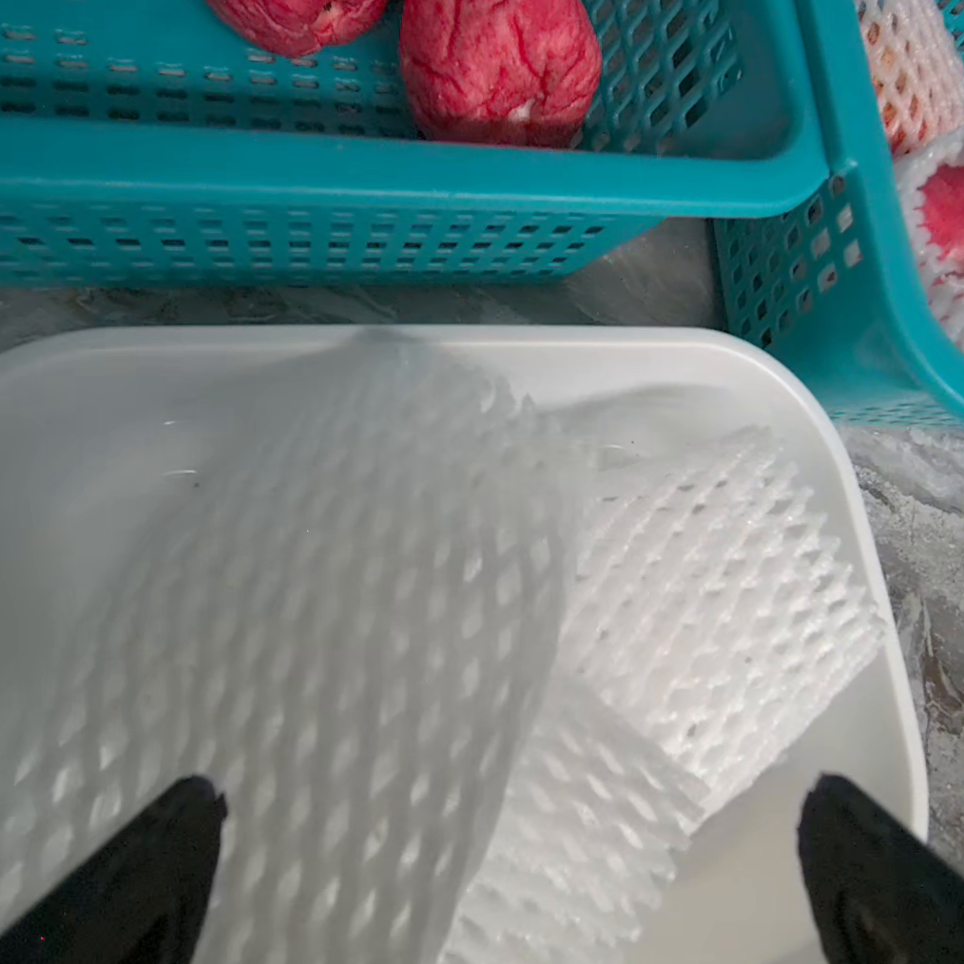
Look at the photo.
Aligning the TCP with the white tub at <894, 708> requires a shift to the right.
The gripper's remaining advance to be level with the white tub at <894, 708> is 6.5 cm.
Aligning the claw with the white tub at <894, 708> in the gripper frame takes 10.4 cm to the right and 4.9 cm down.
